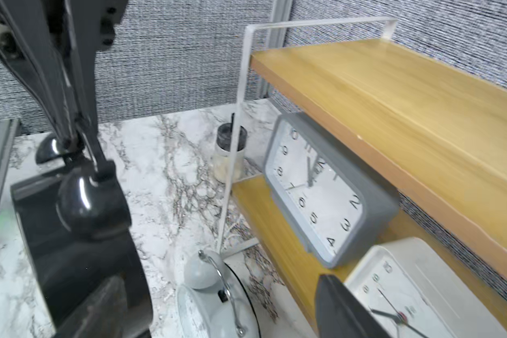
Prompt: How far left/right, up/down and in/out from the fingertips is the small white clock at x=421, y=302?
[A] left by 5.6 inches, up by 3.8 inches and forward by 2.5 inches [B] right by 5.6 inches, down by 3.8 inches and forward by 2.5 inches [C] left by 5.6 inches, down by 3.8 inches and forward by 2.5 inches [D] right by 5.6 inches, up by 3.8 inches and forward by 2.5 inches
Response: B

